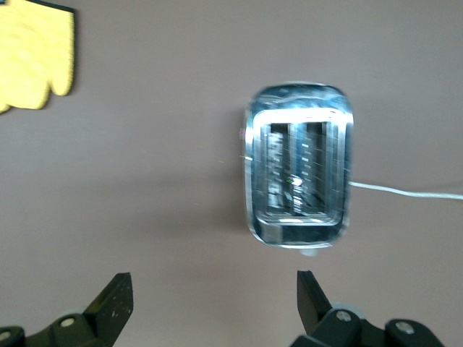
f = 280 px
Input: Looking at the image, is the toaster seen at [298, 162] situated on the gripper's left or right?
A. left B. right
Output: B. right
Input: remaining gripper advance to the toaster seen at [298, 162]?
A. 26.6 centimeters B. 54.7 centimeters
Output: A. 26.6 centimeters
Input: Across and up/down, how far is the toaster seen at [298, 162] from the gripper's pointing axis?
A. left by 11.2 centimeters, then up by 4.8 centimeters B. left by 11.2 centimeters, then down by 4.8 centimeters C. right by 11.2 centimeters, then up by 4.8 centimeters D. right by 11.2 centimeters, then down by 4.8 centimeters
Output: C. right by 11.2 centimeters, then up by 4.8 centimeters
